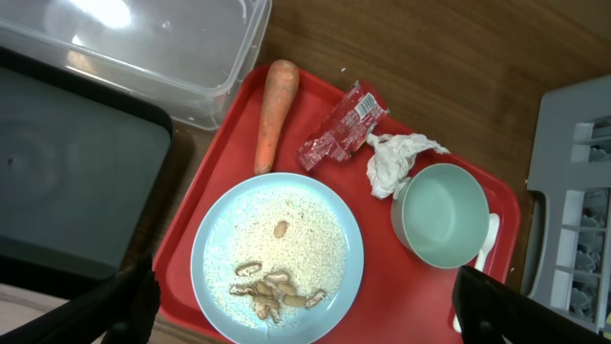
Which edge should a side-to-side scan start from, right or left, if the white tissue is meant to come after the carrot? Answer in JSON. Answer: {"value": "left"}
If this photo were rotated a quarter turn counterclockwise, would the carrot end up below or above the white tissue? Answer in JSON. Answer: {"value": "below"}
